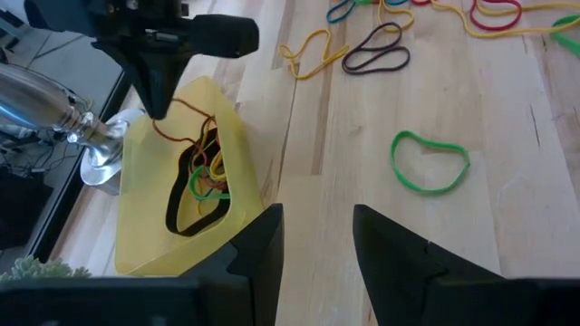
Q: how far in front of the tool tip is the shallow yellow plastic bin at (149, 163), along the approach
[1] 12 cm
[2] 23 cm
[3] 47 cm
[4] 95 cm
A: 2
